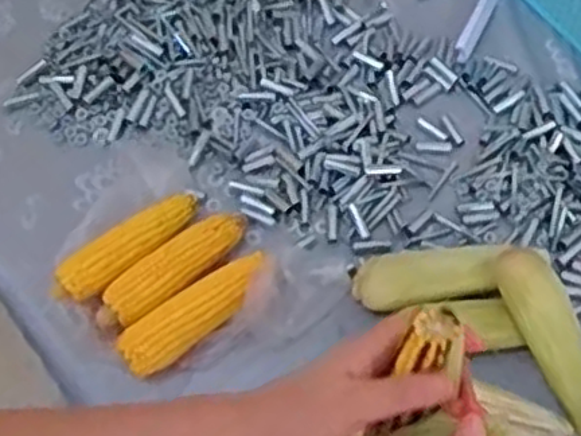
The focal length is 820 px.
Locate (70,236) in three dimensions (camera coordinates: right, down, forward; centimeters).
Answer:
(-21.3, 1.8, 79.8)

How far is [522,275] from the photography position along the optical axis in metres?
0.726

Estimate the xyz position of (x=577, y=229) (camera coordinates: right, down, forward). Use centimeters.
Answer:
(29.5, 1.2, 84.0)

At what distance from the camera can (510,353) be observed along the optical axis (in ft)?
2.559

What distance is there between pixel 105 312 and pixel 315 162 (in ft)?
0.875

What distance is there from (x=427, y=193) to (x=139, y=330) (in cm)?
33.1

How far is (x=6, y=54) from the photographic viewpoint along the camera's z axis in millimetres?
933

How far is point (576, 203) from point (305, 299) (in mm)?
304

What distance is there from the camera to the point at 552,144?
88.3 cm

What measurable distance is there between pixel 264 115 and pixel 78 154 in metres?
0.203

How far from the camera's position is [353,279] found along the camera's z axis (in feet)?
2.608

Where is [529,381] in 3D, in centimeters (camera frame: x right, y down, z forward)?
(22.6, 15.5, 77.3)

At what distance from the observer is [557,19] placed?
98.0 cm

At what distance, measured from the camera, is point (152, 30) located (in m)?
0.939

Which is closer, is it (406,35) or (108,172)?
(108,172)

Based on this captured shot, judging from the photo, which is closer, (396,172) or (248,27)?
(396,172)

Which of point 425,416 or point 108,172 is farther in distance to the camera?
point 108,172

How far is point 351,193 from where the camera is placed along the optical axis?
0.855m

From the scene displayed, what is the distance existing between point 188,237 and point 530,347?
1.103 feet

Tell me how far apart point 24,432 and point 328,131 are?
0.524 m

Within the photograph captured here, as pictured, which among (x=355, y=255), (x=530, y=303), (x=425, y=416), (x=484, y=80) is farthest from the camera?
(x=484, y=80)

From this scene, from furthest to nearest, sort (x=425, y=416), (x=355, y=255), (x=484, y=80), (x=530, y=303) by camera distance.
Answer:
(x=484, y=80) → (x=355, y=255) → (x=530, y=303) → (x=425, y=416)

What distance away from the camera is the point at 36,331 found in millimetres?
809
